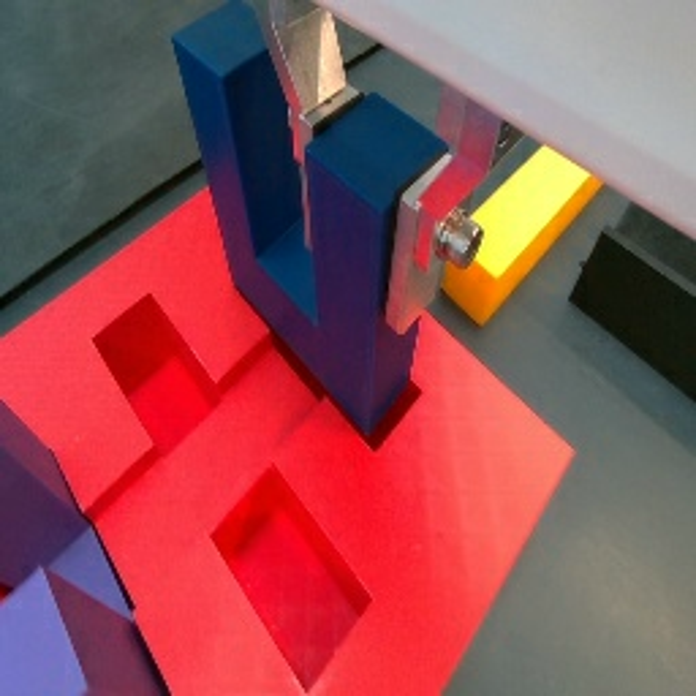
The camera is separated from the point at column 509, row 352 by 11 in.
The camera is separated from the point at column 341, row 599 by 8 in.
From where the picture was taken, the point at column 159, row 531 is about 7 in away.
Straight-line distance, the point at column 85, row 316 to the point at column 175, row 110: 7 in.
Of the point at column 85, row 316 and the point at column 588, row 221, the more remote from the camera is the point at column 588, row 221.
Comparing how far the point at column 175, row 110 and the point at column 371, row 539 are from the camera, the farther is the point at column 175, row 110.
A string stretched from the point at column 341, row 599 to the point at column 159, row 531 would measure 3 in.
